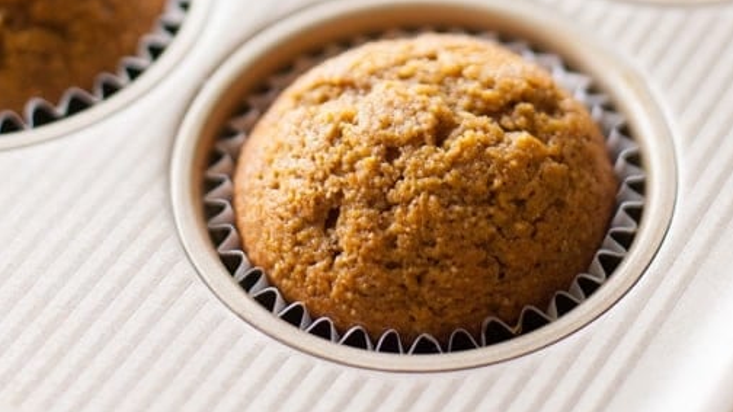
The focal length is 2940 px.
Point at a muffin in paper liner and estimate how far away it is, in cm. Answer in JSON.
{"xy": [490, 325], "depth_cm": 44.2}
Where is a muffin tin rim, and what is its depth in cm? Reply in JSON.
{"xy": [373, 25], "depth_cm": 48.5}
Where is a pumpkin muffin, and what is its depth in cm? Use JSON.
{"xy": [425, 188], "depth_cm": 44.8}
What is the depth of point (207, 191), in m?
0.462
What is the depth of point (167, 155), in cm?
46.0
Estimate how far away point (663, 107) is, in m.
0.466
